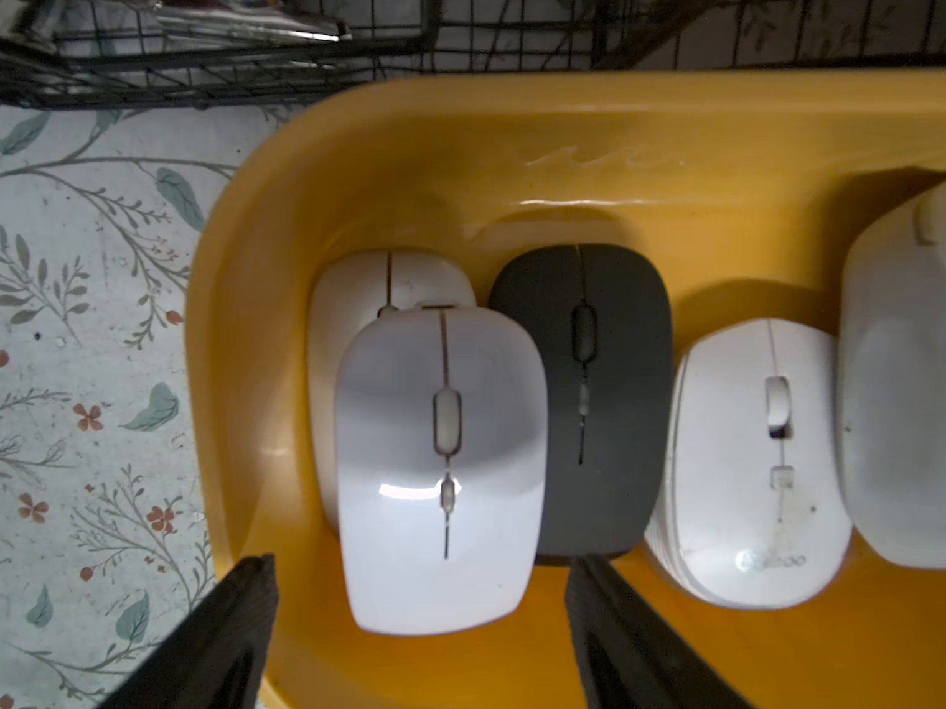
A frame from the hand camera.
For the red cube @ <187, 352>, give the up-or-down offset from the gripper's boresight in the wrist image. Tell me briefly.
I don't see a red cube.

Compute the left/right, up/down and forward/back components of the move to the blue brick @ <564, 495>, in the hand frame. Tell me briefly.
This photo doesn't show any blue brick.

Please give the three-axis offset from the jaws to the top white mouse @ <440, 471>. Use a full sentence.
Along the gripper's own axes, the top white mouse @ <440, 471> is offset from the fingertips by 0.2 inches to the right, 0.6 inches up and 0.6 inches forward.

